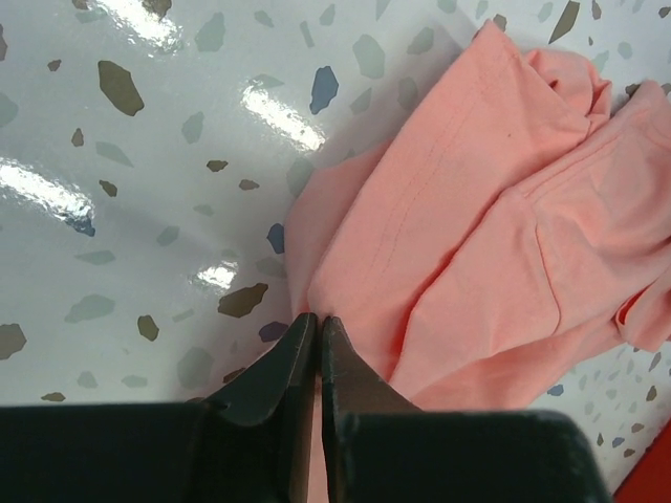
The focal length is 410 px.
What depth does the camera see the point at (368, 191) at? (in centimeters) 19.3 centimeters
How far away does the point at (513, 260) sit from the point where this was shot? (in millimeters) 244 millimeters
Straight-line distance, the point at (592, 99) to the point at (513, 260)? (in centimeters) 11.0 centimeters
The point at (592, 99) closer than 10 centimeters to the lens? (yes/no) no
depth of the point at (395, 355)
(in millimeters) 224 millimeters
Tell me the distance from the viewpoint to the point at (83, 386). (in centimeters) 18.9 centimeters
